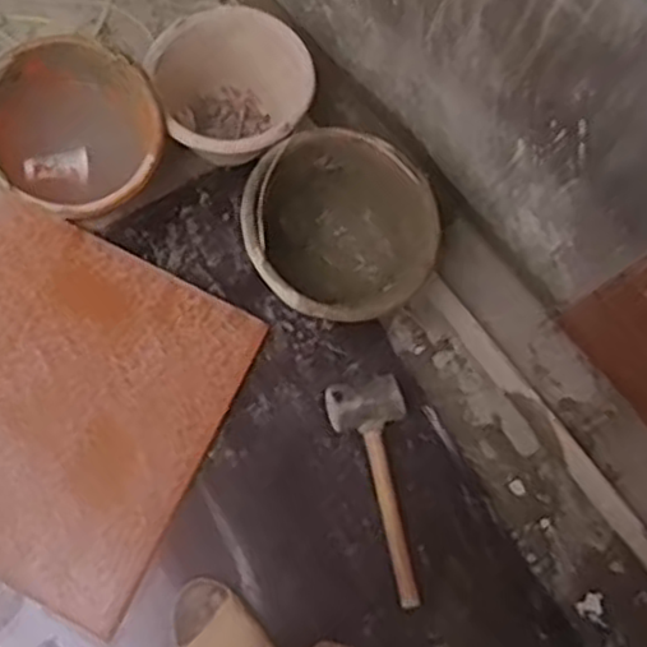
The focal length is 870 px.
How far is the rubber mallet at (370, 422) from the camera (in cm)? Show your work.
Edges: (330, 385), (417, 607)
Physical size ≈ 33.8 cm
Apparent size = √((417 − 330)² + (607 − 385)²) = 238 px
Depth = focal length × physical size ÷ apparent size = 870 × 33.8 ÷ 238 = 123.6 cm
